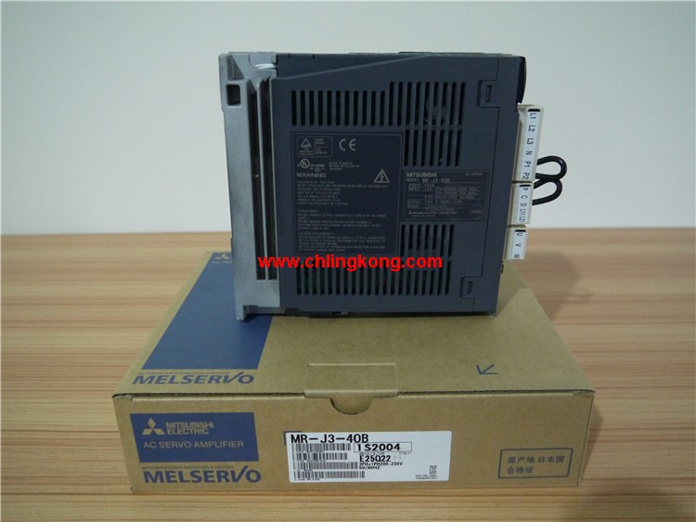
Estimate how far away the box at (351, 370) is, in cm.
43.6
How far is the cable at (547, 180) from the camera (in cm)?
38.4
